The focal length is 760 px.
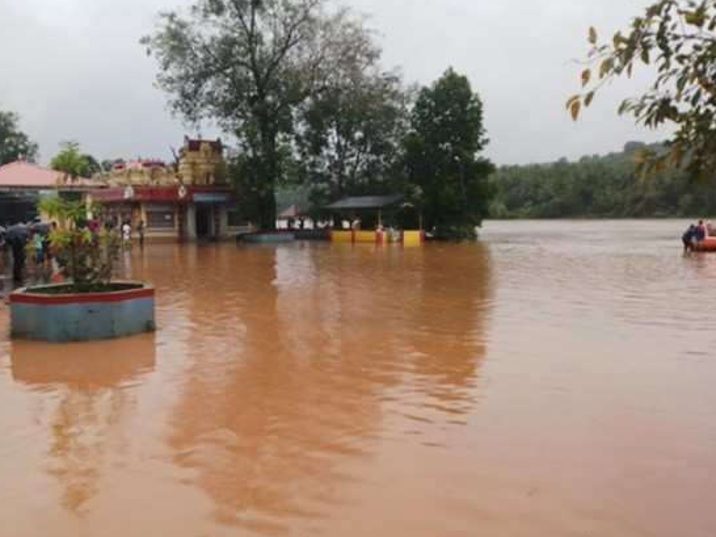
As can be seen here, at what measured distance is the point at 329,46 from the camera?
1925 inches

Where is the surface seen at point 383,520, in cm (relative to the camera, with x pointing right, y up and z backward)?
(15, -147, -446)

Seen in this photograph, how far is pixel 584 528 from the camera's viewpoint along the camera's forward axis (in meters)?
4.37

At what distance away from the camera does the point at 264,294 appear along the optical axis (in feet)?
55.5

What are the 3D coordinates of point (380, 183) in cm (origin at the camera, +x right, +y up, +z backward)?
(160, 600, -5363)

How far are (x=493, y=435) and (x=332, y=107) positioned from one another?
46011 mm

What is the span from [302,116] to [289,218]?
14851 mm

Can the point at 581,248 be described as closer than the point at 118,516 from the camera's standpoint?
No

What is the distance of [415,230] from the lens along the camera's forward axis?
4694 centimetres

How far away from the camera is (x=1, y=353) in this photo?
9.62 metres

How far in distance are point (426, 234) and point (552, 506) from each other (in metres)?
42.4

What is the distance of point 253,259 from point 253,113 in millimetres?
20144

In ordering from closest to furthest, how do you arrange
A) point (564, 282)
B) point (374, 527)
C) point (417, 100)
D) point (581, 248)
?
point (374, 527) < point (564, 282) < point (581, 248) < point (417, 100)

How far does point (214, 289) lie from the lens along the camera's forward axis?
59.5 ft

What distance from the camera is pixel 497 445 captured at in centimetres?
586

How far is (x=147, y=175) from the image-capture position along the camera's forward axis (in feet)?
168

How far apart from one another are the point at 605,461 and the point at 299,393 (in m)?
3.15

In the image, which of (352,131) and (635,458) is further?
(352,131)

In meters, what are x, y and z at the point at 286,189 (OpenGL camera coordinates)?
(-4.85, 5.34, -51.42)

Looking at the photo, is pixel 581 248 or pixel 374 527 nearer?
pixel 374 527

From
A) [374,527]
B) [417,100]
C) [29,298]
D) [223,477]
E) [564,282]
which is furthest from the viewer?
[417,100]

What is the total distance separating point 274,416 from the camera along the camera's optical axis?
6724mm

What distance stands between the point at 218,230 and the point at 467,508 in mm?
51629
